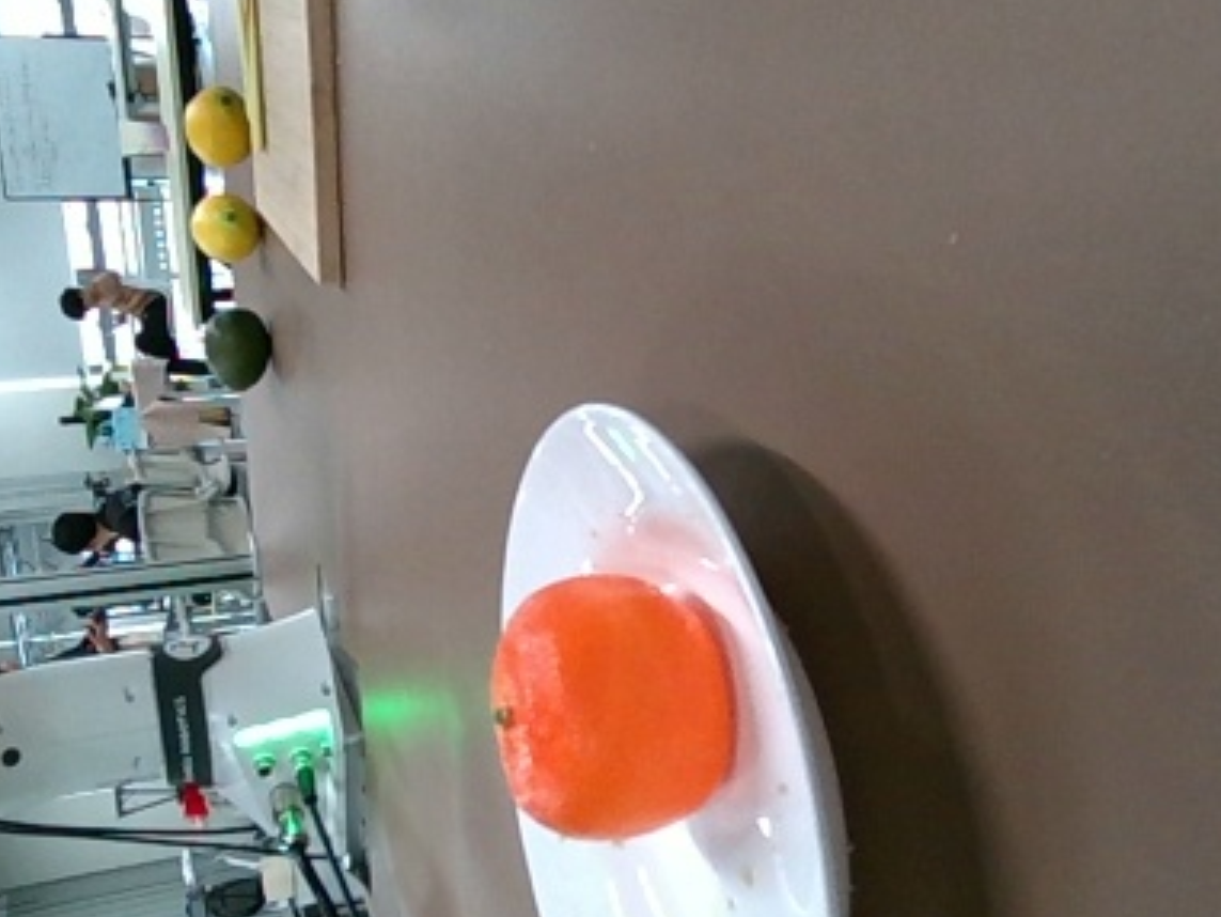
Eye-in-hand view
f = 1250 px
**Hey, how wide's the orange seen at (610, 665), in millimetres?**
About 65 millimetres across.

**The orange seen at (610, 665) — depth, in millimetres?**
The depth is 323 millimetres.

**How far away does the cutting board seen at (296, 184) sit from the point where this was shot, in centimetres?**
88.9 centimetres, roughly.

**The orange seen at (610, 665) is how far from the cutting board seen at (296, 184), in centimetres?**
I'd say 68.2 centimetres.

